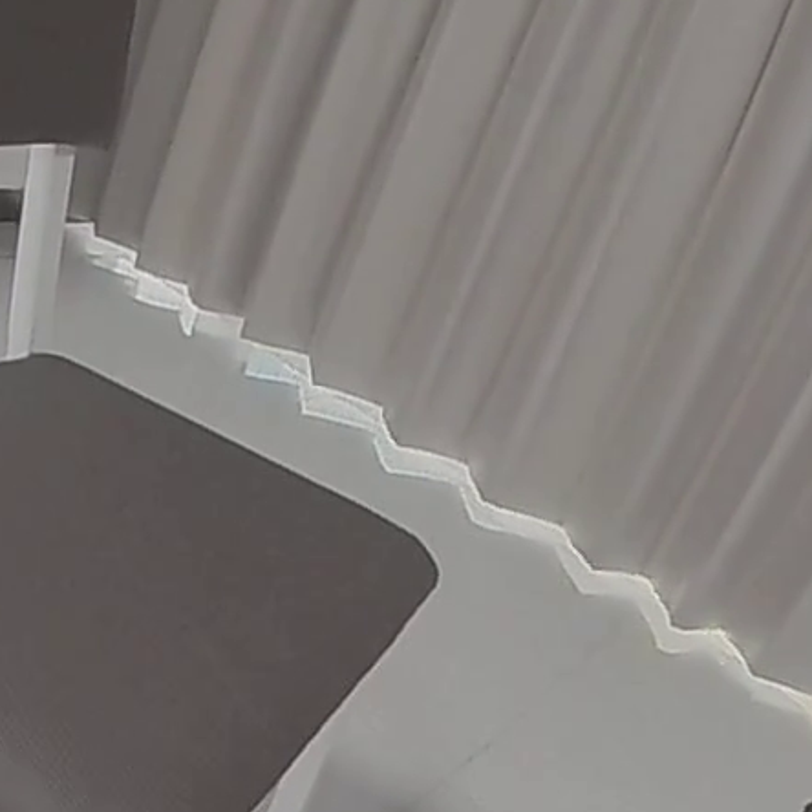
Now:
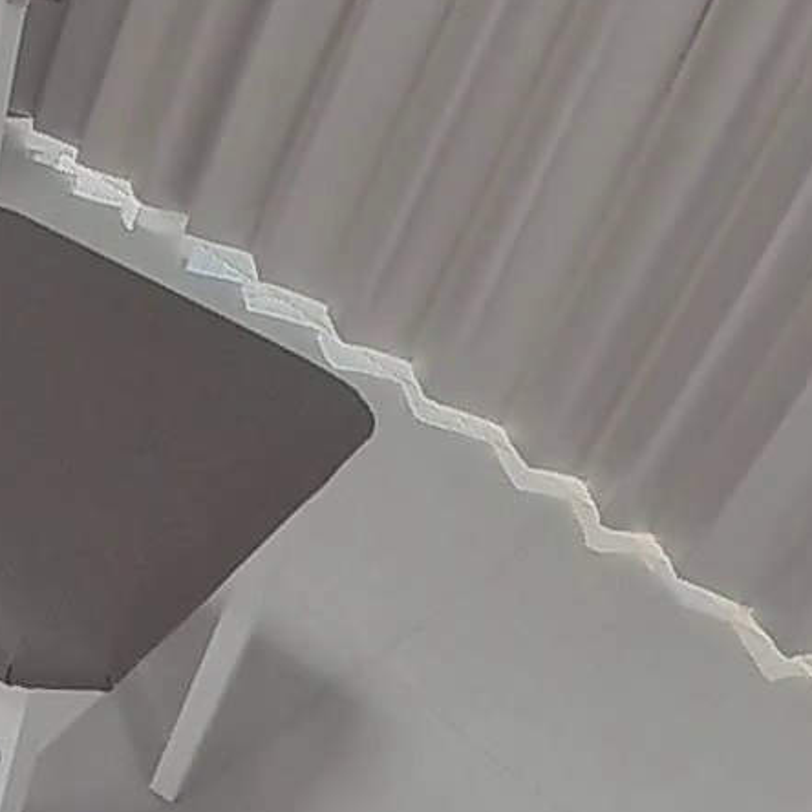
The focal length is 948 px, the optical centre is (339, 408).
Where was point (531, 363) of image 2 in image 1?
[591, 462]
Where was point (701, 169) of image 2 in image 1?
[758, 259]
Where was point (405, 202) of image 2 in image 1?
[461, 303]
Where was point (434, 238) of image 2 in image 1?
[492, 338]
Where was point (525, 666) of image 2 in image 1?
[598, 779]
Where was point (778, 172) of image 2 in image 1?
out of view
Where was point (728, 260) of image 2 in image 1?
[790, 350]
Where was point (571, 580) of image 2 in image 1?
[643, 684]
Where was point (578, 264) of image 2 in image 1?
[639, 359]
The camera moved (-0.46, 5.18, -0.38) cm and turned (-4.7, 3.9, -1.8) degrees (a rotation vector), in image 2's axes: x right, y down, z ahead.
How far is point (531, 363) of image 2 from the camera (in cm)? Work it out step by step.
Same point in image 1: (591, 462)
Lens distortion: small
With the camera's turn undone = (591, 462) rotated by (4.7, -3.9, 1.8) degrees = (522, 391)
Disparity in y = 391 - 363 = 28 px
Pixels from centre = 391 - 408 = -17 px
Depth = (focal length · move down - pixels from centre · move ahead) / disparity = (948 · 5.18 - (-17) · (-0.38)) / 28 = (4910.64 - 6.46) / 28 = 4904.18 / 28 = 175.1 cm
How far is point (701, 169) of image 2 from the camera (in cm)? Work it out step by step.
Same point in image 1: (758, 259)
Lens distortion: too large to triangulate
Depth by eye ≈ 147.2 cm
